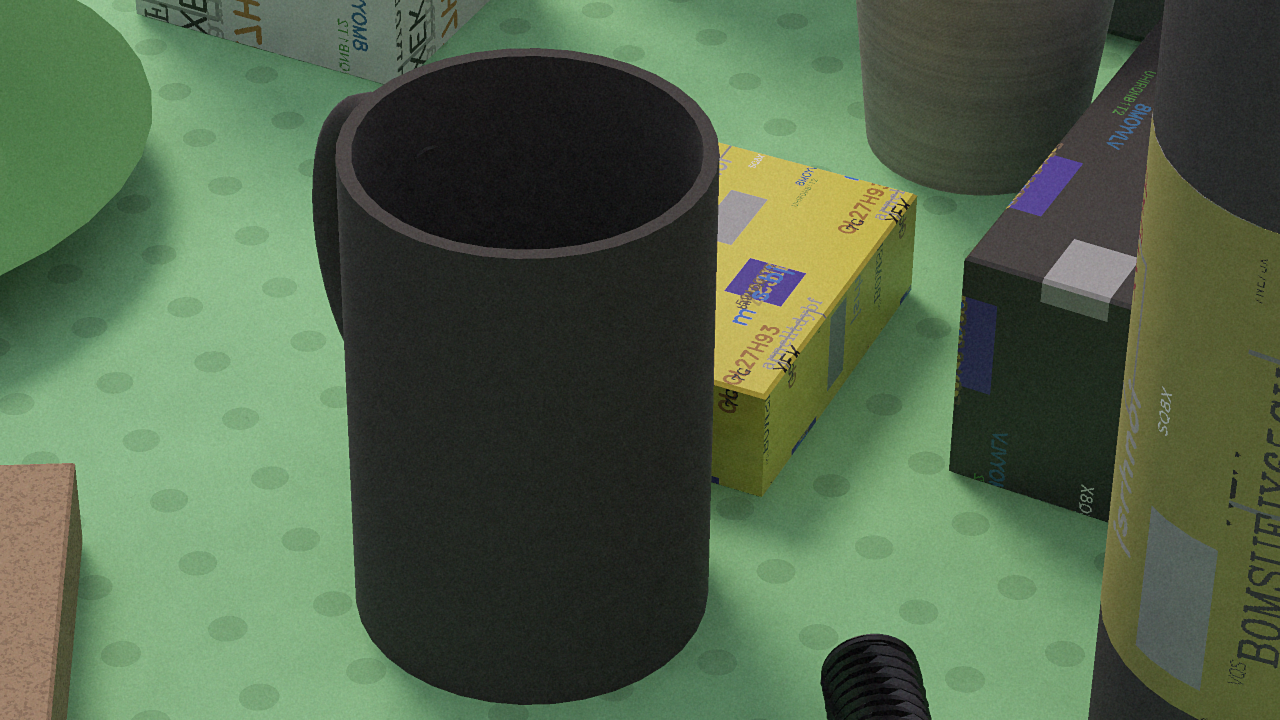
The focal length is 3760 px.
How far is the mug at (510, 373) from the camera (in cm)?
75.3
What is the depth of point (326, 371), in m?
0.846
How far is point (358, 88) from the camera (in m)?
0.942
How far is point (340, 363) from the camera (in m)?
0.849
